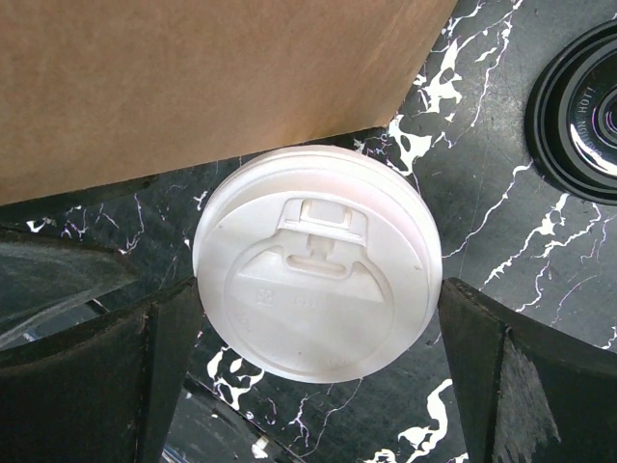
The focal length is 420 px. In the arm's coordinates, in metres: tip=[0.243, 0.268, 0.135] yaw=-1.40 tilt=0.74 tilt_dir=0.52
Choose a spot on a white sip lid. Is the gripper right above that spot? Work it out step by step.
White sip lid: at (317, 248)
Going straight down, the gripper lands at: (318, 285)
Gap right in the image: about 0.004 m
Gap up in the image: about 0.016 m
Image right, in the arm's axes = (cos(yaw), sin(yaw)) = (cos(-1.40), sin(-1.40)) = (0.170, -0.985)
Image up, in the arm's axes = (-sin(yaw), cos(yaw)) = (0.985, 0.170)
Move = gap right * image right + gap up * image up = 0.004 * (0.170, -0.985) + 0.016 * (0.985, 0.170) = (0.016, -0.001) m
Target = tip + move = (0.243, 0.268) + (0.016, -0.001) = (0.259, 0.267) m
Length of the move = sqrt(0.016^2 + (-0.001)^2) = 0.016 m
Lined up (within 0.02 m)? 0.016 < 0.02, so yes
